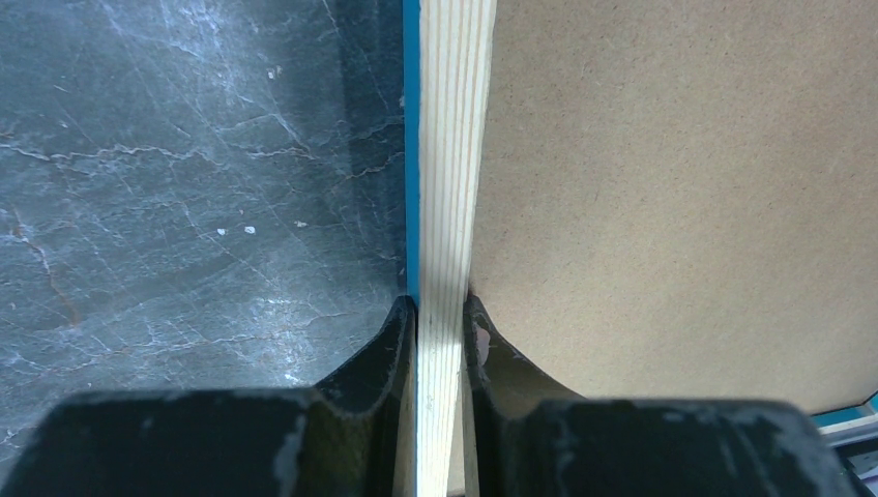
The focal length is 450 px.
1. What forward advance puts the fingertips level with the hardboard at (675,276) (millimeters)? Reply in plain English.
Along the tool axis, the hardboard at (675,276) sits beyond the tool tip by 17 mm.
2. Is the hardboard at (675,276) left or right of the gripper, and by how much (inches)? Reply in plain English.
Centering the tool tip on the hardboard at (675,276) calls for a sideways translation of 3.5 in right.
